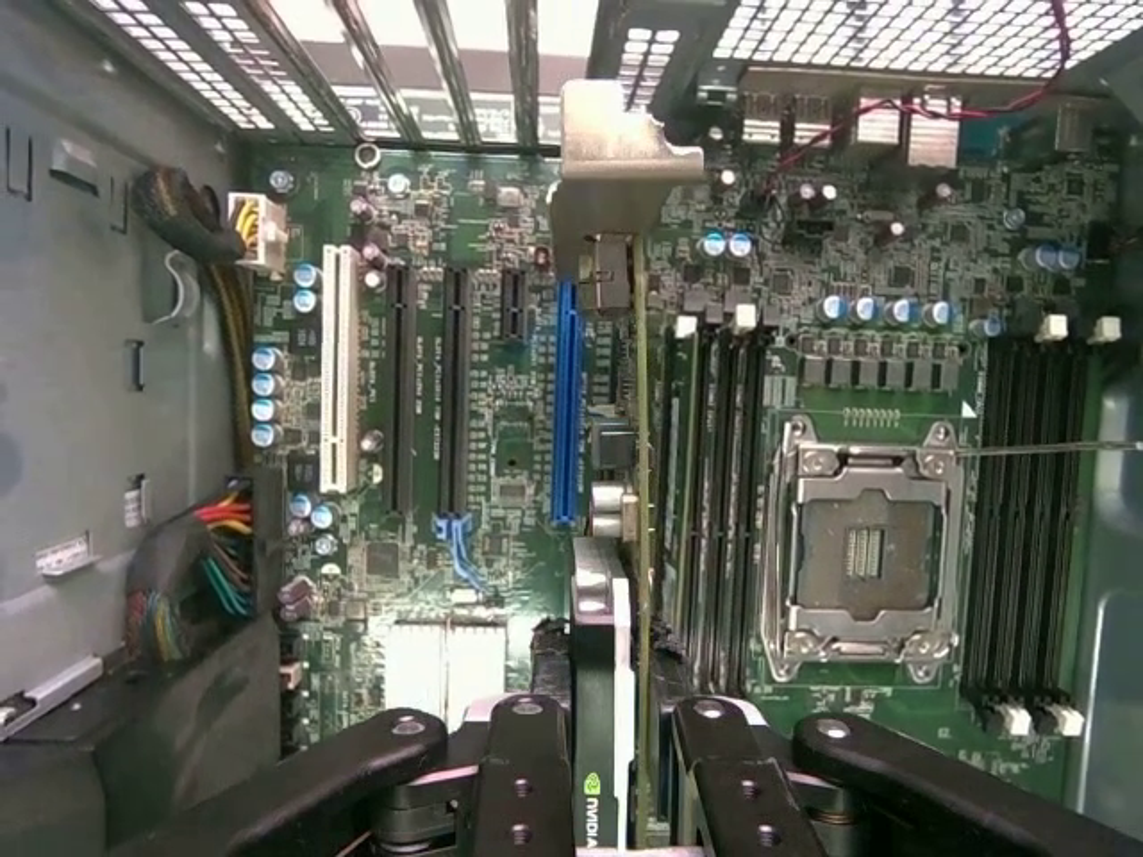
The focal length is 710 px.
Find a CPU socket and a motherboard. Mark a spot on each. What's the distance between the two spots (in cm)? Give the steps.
CPU socket: at (863, 545), depth ≈ 26.9 cm
Motherboard: at (840, 307), depth ≈ 25.5 cm
Difference in the image plane ≈ 9.0 cm
Depth difference = 26.9 - 25.5 = 1.4 cm
Straight-line distance = √(difference in the image plane² + depth difference²) = √(9.0² + 1.4²) = 9.1 cm
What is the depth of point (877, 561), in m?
0.270
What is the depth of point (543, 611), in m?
0.269
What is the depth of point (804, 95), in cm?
24.0
